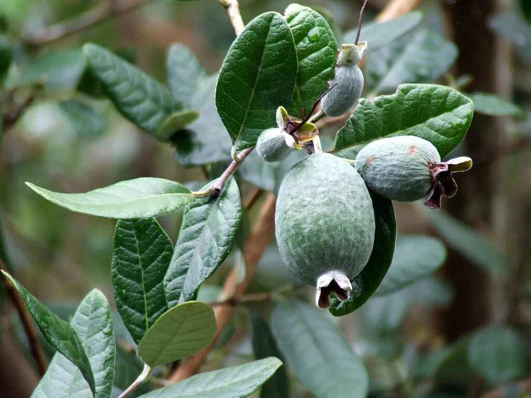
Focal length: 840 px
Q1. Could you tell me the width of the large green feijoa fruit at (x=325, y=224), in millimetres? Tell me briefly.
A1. Probably around 34 mm.

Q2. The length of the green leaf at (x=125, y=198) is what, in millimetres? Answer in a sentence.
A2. I make the green leaf at (x=125, y=198) about 60 mm.

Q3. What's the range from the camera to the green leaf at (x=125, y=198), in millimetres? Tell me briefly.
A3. Close to 304 mm.

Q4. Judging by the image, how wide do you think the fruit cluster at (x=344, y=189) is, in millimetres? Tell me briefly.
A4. Best guess: 69 mm.

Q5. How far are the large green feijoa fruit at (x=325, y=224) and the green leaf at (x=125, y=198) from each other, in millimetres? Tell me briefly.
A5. Around 74 mm, point to point.

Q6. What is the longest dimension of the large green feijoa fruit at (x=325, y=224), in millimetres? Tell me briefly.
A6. Best guess, 53 mm.

